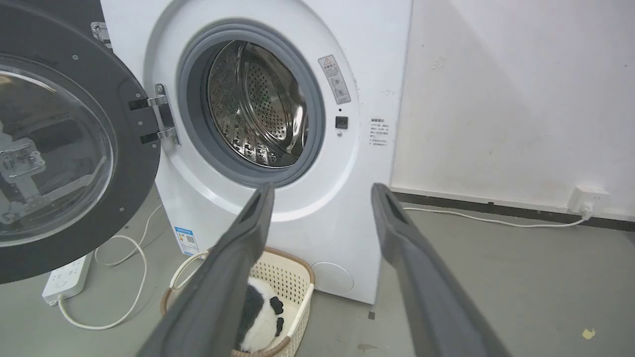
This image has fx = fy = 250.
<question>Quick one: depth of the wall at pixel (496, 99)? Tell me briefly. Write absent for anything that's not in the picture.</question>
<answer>Close to 77.9 cm.</answer>
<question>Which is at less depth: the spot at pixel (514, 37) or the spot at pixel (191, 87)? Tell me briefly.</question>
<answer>I'd say the spot at pixel (191, 87).</answer>
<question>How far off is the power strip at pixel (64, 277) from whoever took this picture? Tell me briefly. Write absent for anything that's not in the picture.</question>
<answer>70.4 cm.</answer>
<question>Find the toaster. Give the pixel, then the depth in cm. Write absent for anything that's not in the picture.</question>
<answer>absent</answer>
